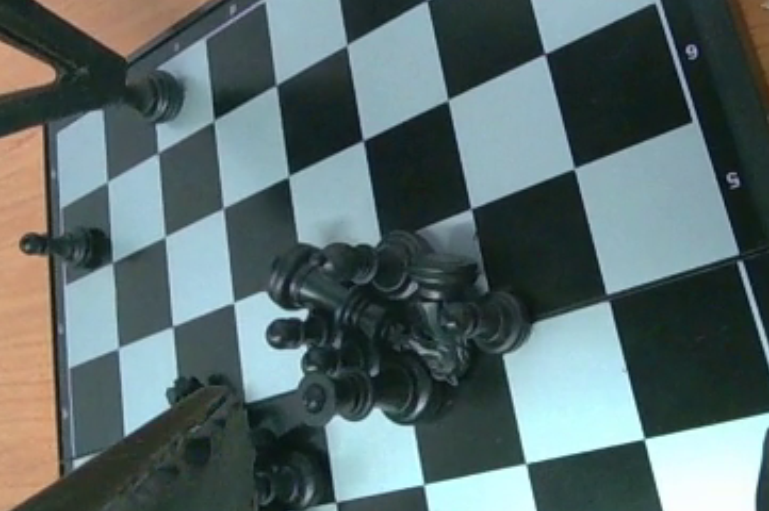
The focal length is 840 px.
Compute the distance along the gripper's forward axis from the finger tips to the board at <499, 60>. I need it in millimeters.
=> 138 millimeters
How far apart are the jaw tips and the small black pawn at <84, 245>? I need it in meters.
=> 0.265 meters
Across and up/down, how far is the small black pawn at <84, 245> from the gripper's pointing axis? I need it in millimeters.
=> left: 160 millimeters, down: 101 millimeters
